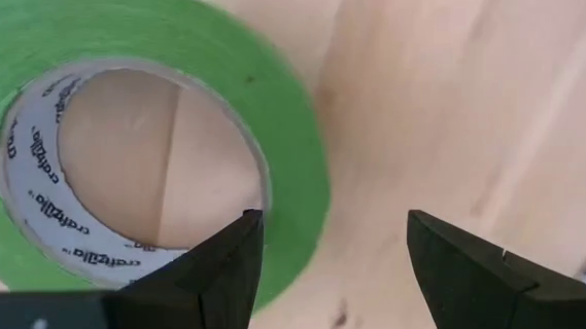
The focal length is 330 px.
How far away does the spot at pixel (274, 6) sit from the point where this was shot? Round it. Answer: 11 centimetres.
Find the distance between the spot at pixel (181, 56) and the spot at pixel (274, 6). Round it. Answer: 4 centimetres.
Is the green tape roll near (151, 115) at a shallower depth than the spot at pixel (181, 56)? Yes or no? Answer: No.
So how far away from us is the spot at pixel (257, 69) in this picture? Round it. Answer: 9 centimetres.
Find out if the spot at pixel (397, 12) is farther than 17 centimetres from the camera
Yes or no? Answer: No.
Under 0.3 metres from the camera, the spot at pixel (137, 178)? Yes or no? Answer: Yes.
